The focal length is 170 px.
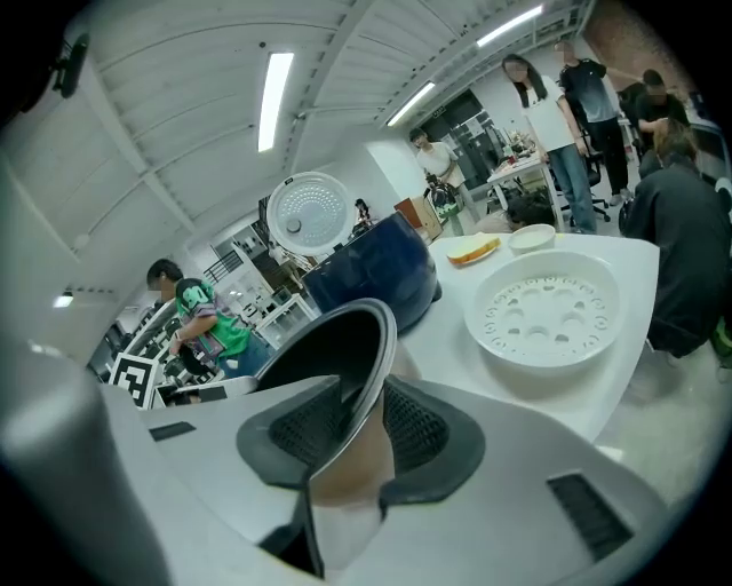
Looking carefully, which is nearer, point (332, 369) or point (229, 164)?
point (332, 369)

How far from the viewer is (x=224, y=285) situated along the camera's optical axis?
176.98 inches

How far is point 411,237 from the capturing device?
30.8cm

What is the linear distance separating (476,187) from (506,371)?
5324 mm

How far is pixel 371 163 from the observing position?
291.6cm

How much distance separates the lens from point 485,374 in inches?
7.05

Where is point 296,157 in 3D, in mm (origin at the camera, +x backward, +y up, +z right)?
(-2410, 2254, -1128)

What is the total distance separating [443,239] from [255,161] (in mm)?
3056

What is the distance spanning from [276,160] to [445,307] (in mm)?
3513

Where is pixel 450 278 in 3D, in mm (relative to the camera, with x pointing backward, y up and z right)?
(-412, 28, 221)

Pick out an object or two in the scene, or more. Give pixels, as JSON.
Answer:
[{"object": "white perforated steamer tray", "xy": [549, 308]}]

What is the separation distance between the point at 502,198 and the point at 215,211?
4.024 meters

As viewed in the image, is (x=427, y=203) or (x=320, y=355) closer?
(x=320, y=355)

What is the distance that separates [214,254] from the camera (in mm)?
4504

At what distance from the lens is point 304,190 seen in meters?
0.477

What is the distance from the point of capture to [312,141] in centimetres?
246.3

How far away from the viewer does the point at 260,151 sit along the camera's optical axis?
1.512m

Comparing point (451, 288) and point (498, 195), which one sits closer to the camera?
point (451, 288)
